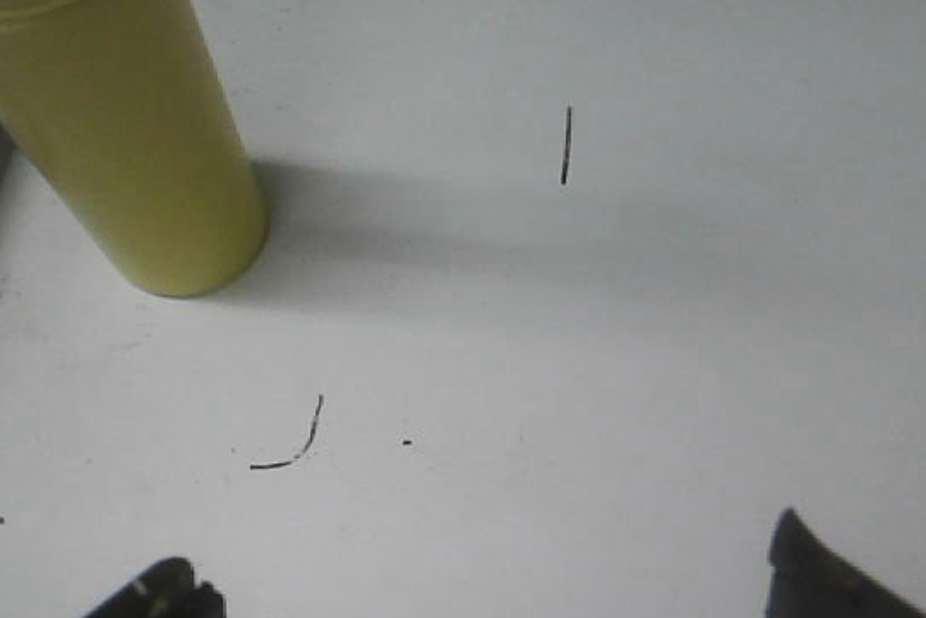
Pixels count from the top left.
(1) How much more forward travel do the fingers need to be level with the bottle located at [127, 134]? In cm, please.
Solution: 14.8
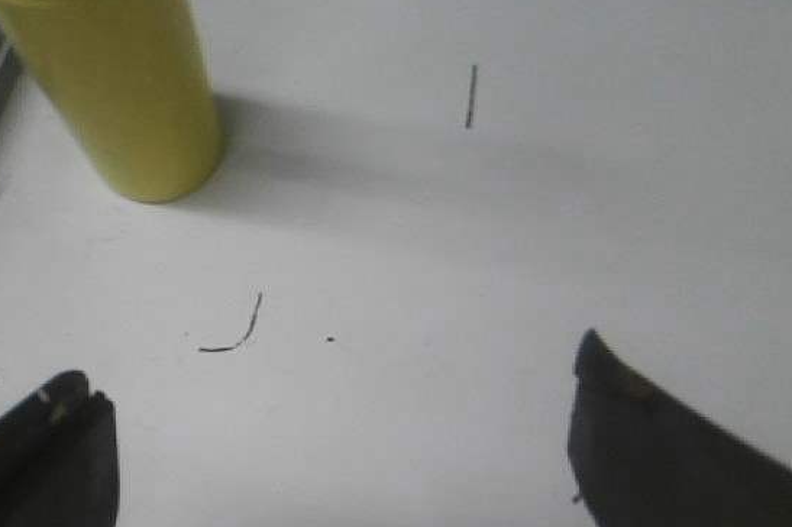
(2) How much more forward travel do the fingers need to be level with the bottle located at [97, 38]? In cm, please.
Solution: 12.7
